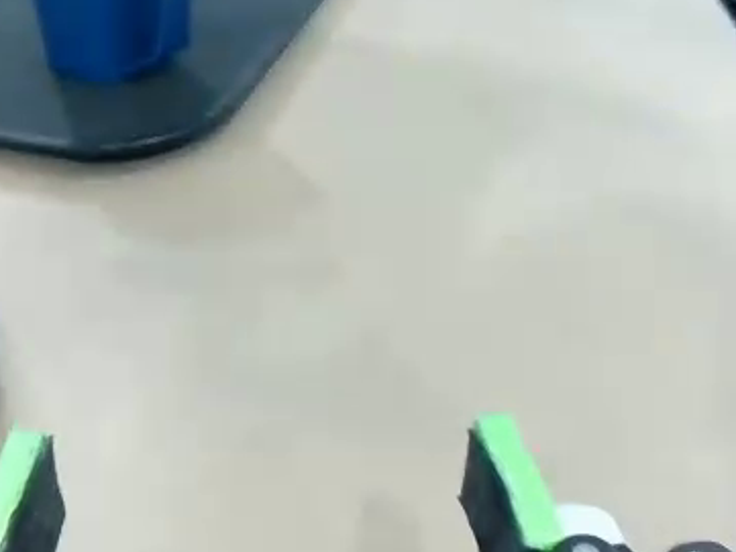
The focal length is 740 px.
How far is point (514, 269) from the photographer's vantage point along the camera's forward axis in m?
0.262

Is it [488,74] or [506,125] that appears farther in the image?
[488,74]

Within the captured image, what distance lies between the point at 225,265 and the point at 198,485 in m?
0.088

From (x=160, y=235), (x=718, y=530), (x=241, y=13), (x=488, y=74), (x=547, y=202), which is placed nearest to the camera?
(x=718, y=530)

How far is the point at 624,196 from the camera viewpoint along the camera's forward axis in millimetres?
308

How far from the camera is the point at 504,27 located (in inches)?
17.63

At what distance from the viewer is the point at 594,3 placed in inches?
20.28

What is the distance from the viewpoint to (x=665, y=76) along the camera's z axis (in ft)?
1.381

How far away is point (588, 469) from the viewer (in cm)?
19.8

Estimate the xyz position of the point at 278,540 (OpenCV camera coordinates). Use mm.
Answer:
(-20, 65, 172)

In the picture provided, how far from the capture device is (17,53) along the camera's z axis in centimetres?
35.9

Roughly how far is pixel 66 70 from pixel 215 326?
192mm

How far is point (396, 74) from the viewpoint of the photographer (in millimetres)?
376

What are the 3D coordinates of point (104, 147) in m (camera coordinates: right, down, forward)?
(-0.106, -0.052, 0.284)

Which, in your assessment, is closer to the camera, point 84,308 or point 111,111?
point 84,308

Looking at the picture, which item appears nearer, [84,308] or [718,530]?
[718,530]

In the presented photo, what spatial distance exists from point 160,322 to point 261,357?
3.5 cm

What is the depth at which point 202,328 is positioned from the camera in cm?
22.3

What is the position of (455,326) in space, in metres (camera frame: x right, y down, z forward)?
(0.028, 0.016, 0.237)

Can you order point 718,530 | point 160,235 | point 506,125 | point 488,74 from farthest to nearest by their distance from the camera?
point 488,74 > point 506,125 > point 160,235 > point 718,530

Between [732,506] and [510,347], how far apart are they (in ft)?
0.283

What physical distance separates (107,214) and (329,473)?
0.135 metres

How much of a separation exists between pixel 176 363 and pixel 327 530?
0.227 ft
